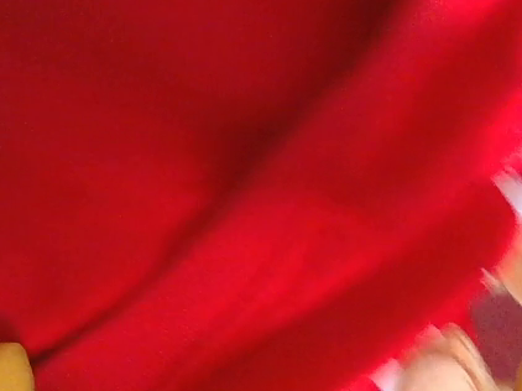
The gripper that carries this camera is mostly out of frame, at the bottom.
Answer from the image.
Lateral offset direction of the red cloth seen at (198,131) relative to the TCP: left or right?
left
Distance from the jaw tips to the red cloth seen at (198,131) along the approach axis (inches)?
1.5
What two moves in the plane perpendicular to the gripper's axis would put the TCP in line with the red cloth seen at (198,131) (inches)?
left: 0.7 and up: 1.4
